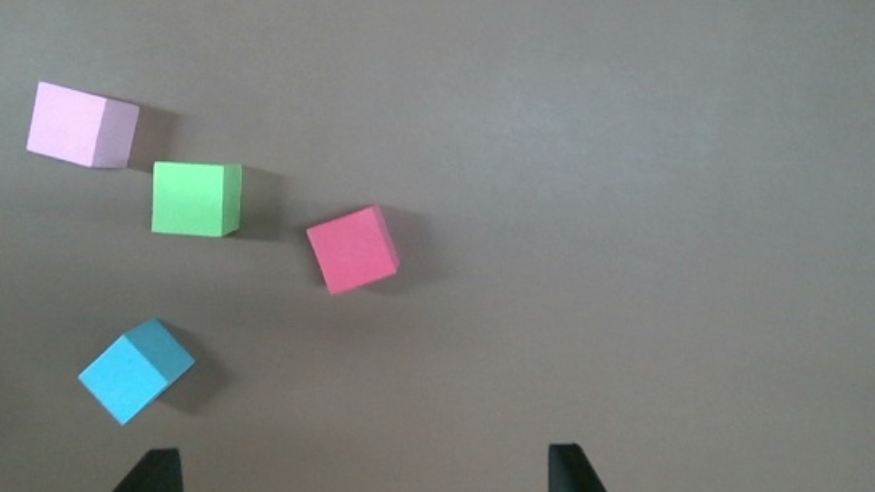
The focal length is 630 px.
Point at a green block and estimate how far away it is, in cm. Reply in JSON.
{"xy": [195, 195], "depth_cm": 52.4}
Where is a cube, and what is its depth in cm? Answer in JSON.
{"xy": [84, 128], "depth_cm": 51.9}
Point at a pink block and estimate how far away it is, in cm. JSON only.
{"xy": [356, 252], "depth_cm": 51.7}
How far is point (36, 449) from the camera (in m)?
0.62
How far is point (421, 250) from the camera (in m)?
0.57
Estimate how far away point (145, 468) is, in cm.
13.7
